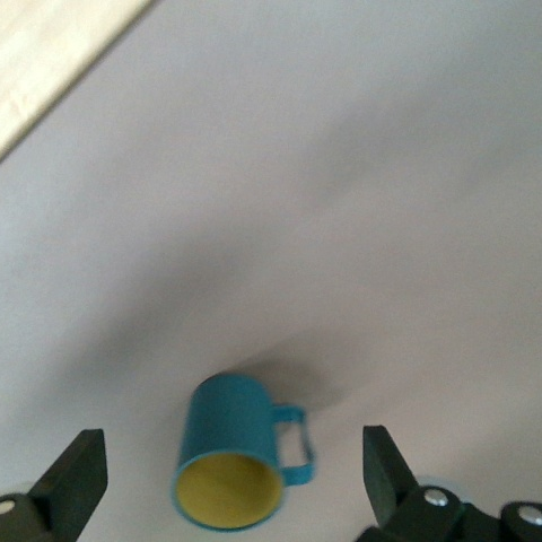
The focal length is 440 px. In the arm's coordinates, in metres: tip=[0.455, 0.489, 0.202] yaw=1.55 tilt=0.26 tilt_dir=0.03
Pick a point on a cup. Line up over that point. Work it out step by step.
Cup: at (218, 499)
Spot straight below the gripper: (245, 256)
Gap right in the image ≈ -0.023 m
Gap up in the image ≈ -0.170 m
Image right, in the arm's axes = (cos(yaw), sin(yaw)) = (cos(1.55), sin(1.55)) = (0.021, 1.000)
Image up, in the arm's axes = (-sin(yaw), cos(yaw)) = (-1.000, 0.021)
Move = gap right × image right + gap up × image up = -0.023 × (0.021, 1.000) + (-0.170) × (-1.000, 0.021) = (0.170, -0.027) m
New position = tip + move = (0.455, 0.489) + (0.170, -0.027) = (0.625, 0.462) m
Length of the move = √(0.170² + (-0.027)²) = 0.172 m
Lined up already (within 0.02 m)? 0.172 ≥ 0.02, so no
